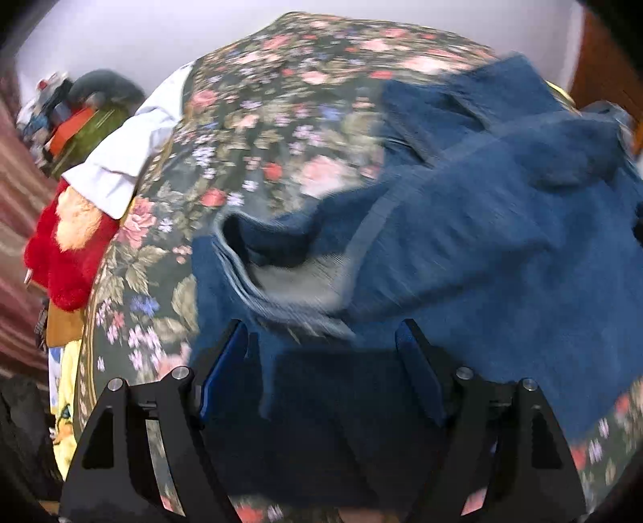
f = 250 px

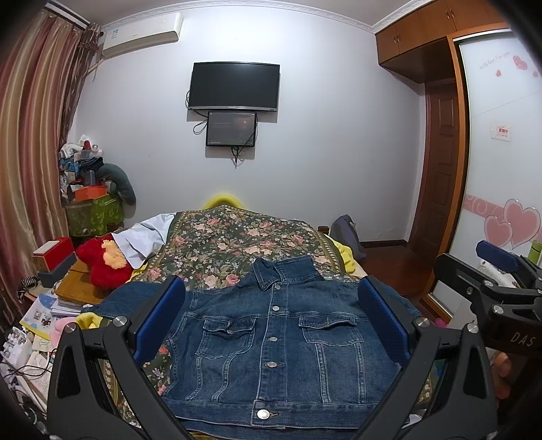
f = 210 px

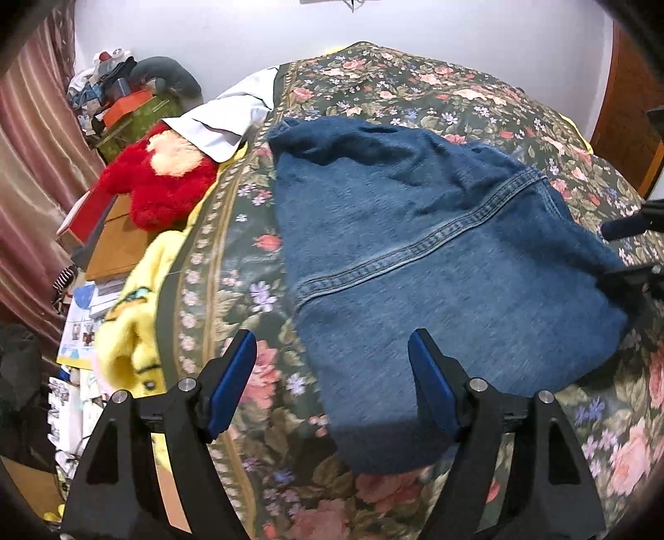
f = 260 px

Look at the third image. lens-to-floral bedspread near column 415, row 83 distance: 50.0 cm.
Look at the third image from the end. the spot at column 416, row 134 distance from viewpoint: 15.6 cm.
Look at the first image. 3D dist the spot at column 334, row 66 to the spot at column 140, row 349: 48.0 cm.
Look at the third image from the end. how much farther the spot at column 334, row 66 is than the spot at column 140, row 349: 19.9 cm.
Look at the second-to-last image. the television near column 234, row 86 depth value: 143.9 cm.
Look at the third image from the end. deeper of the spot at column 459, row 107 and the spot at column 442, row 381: The spot at column 459, row 107.
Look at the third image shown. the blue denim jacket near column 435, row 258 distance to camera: 14.5 cm.
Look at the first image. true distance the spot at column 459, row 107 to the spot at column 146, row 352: 31.2 cm.
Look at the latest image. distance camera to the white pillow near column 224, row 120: 43.3 cm.
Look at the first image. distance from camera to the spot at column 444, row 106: 15.6 cm.
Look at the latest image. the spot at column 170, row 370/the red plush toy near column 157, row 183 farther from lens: The red plush toy near column 157, row 183.
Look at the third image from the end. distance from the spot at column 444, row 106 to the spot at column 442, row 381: 19.8 cm.
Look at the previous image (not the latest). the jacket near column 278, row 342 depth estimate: 34.7 cm.
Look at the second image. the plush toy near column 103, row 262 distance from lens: 55.1 cm.
